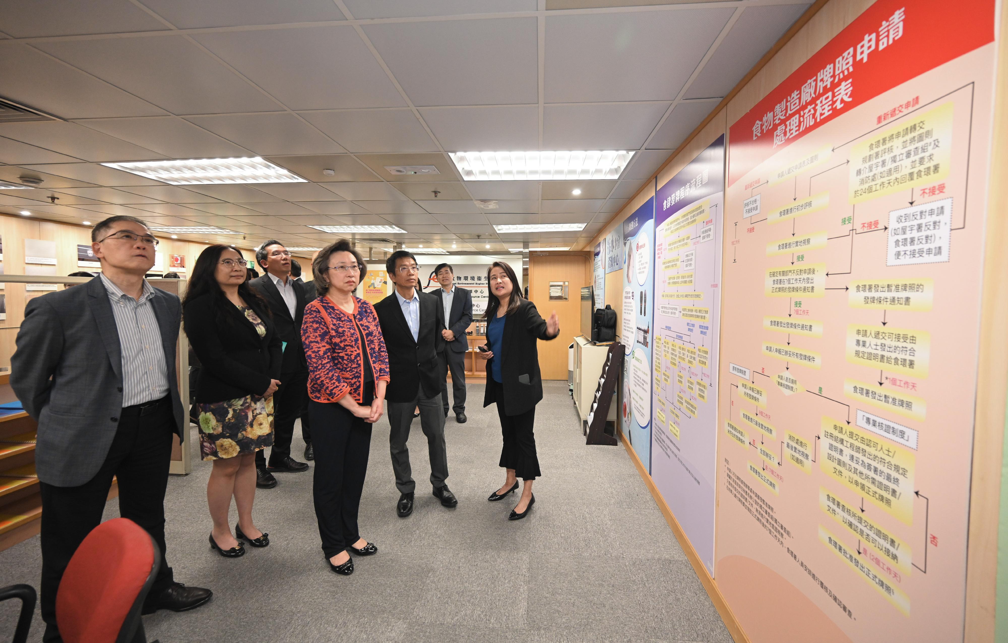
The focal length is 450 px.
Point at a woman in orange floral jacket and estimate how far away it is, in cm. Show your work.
Position in the image: (341, 397)
Opposite edges: (341, 240), (344, 573)
Span in the image = √((344 - 341)² + (573 - 240)²) = 333 px
Actual span ≈ 151.2 cm
Depth = focal length × actual span / span in the image = 450 × 151.2 / 333 = 204.3 cm
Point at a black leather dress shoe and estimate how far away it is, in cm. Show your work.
Position in the image: (177, 599)
Opposite edges: (143, 605), (213, 593)
Span in the image = √((213 - 143)² + (605 - 593)²) = 71 px
Actual span ≈ 29.7 cm
Depth = focal length × actual span / span in the image = 450 × 29.7 / 71 = 188.2 cm
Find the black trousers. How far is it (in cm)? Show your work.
Position in the image: (339, 471)
Opposite edges: (331, 557), (341, 406)
Span in the image = √((341 - 331)² + (557 - 406)²) = 151 px
Actual span ≈ 70.0 cm
Depth = focal length × actual span / span in the image = 450 × 70.0 / 151 = 208.6 cm
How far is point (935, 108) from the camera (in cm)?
111.4
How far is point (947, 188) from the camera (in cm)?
108.5
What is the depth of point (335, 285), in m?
2.061
